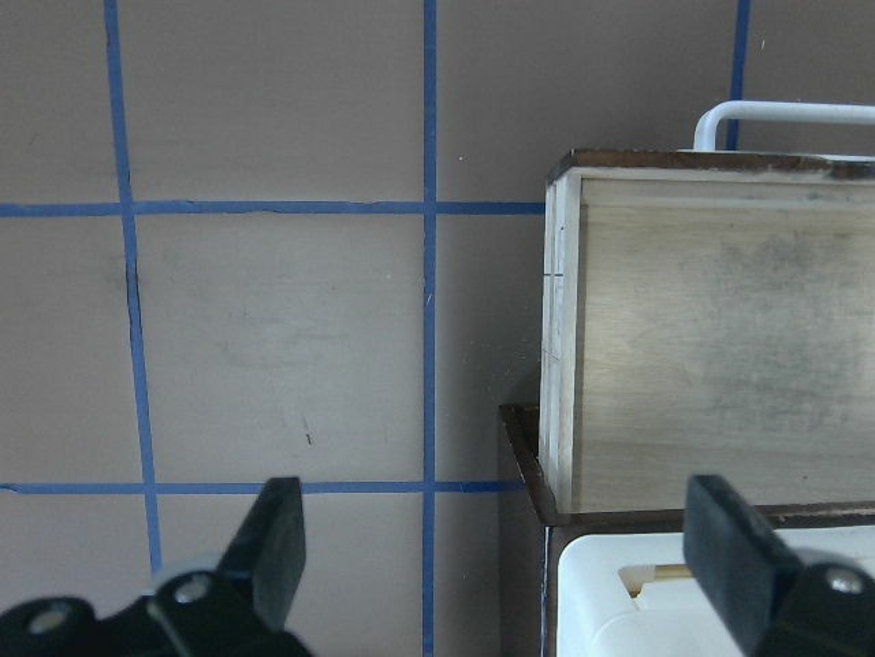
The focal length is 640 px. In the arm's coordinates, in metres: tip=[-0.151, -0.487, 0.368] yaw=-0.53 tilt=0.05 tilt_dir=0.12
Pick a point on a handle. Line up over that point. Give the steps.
Handle: pixel (760, 110)
Going straight down, the gripper lands at: (453, 296)
Gap right in the picture: about 0.173 m
Gap up in the picture: about 0.121 m
Picture right, in the arm's axes = (cos(yaw), sin(yaw)) = (cos(-0.53), sin(-0.53)) = (0.863, -0.506)
Picture up, in the arm's axes = (-sin(yaw), cos(yaw)) = (0.506, 0.863)
Move = gap right * picture right + gap up * picture up = 0.173 * (0.863, -0.506) + 0.121 * (0.506, 0.863) = (0.211, 0.017) m
New position = tip + move = (-0.151, -0.487) + (0.211, 0.017) = (0.060, -0.470) m
Length of the move = sqrt(0.211^2 + 0.017^2) = 0.212 m
Already lined up (within 0.02 m)? 0.212 >= 0.02, so no
